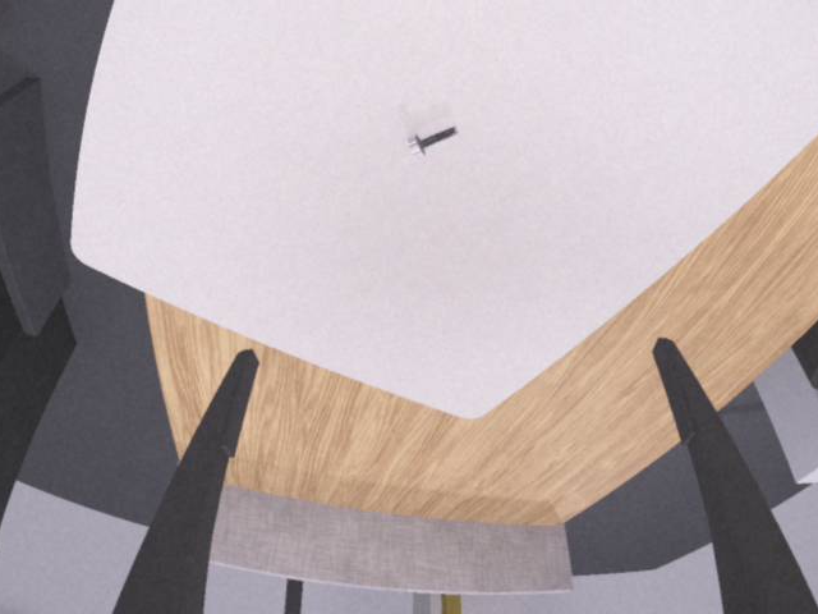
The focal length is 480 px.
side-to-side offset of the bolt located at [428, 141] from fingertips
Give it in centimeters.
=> 1 cm left, approximately.
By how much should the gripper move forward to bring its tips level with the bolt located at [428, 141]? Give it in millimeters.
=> Approximately 139 mm.
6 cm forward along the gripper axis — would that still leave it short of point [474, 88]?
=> yes
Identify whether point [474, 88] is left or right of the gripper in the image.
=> Right, that's it.
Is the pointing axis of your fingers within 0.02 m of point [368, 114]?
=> no
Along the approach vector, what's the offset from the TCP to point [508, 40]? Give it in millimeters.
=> Approx. 149 mm.
